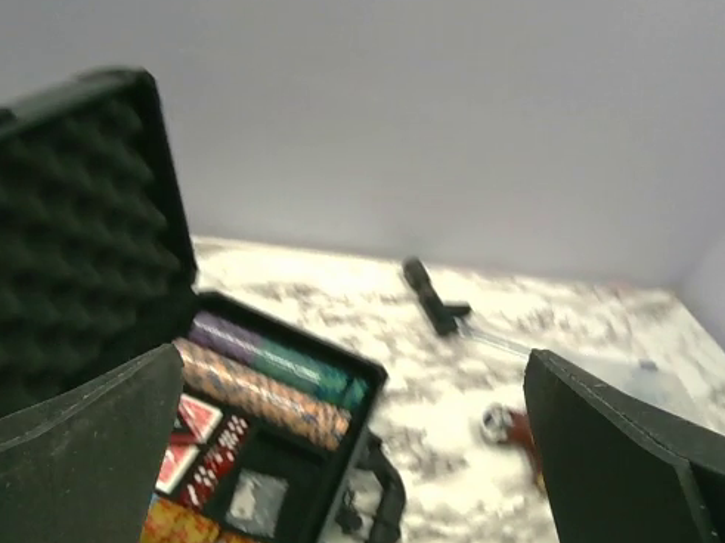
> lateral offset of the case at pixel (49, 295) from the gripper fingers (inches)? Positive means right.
-9.4
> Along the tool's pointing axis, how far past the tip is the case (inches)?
7.6
